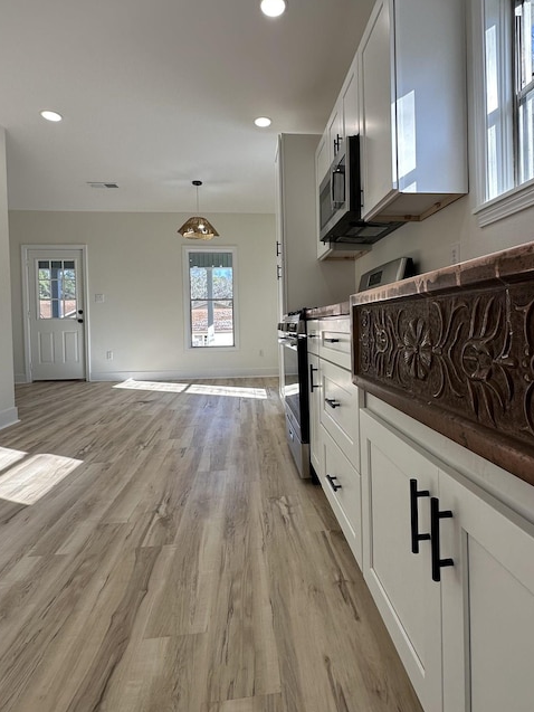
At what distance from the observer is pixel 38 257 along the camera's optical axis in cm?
623

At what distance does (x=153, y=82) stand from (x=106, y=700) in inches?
138

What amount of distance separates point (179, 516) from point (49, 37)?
9.86ft

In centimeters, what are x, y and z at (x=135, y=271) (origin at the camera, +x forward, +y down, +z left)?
(627, -135, 203)

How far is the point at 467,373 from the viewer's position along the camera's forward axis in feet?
1.84

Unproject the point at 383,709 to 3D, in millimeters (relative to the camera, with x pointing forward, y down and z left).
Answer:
(925, 785, -265)

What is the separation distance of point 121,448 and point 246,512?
1412mm

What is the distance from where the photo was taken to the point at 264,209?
614 cm

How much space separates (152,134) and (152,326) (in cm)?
311

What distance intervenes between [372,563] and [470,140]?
4.85 feet

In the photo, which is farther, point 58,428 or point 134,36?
point 58,428

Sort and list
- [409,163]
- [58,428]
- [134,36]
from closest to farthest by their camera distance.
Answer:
[409,163]
[134,36]
[58,428]

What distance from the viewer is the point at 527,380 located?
431 mm

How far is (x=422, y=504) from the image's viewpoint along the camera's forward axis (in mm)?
722

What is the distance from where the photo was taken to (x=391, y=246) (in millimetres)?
2243

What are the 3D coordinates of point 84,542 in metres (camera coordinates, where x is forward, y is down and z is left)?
(1.69, 0.74, 0.73)

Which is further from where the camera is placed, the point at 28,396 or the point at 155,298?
the point at 155,298

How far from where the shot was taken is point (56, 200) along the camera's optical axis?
5729mm

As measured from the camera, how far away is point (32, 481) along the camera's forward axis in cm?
237

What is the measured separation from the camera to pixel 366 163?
174cm

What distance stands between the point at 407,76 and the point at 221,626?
1.93 meters

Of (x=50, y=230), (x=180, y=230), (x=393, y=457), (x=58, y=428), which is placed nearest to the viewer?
(x=393, y=457)

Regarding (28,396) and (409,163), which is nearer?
(409,163)
